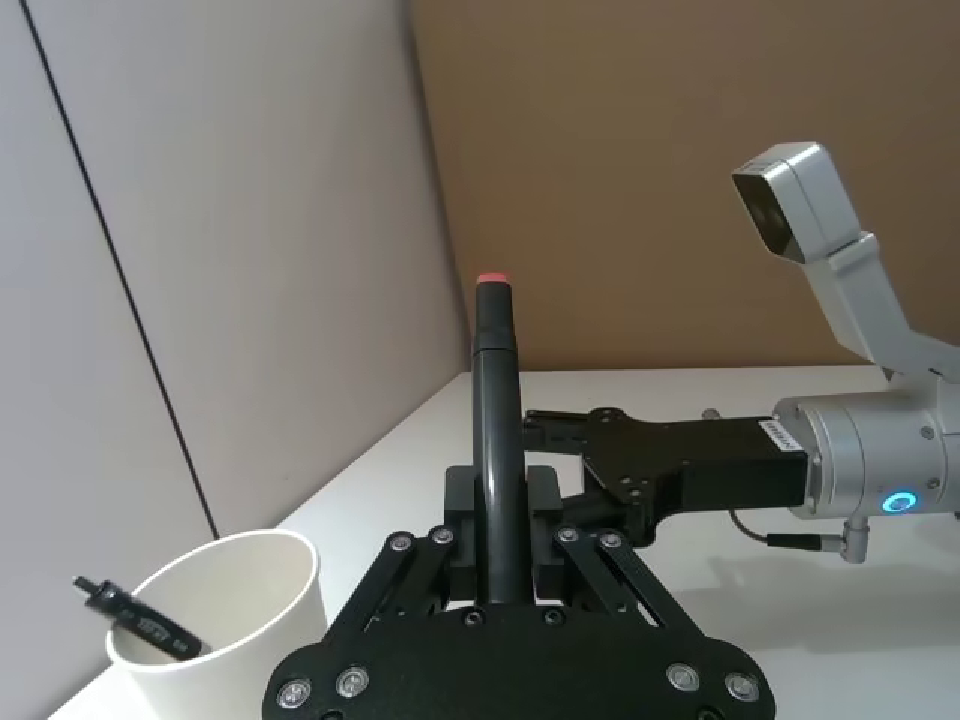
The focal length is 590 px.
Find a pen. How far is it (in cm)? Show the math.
Location: (498, 389)
Opposite edges: (472, 440), (522, 438)
Span in the image = √((522 − 472)² + (440 − 438)²) = 50 px
True span ≈ 1.5 cm
Distance = focal length × true span ÷ span in the image = 590 × 1.5 ÷ 50 = 17.7 cm
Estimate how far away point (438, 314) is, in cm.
81.0
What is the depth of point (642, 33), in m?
0.611
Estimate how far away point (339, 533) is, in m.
0.493
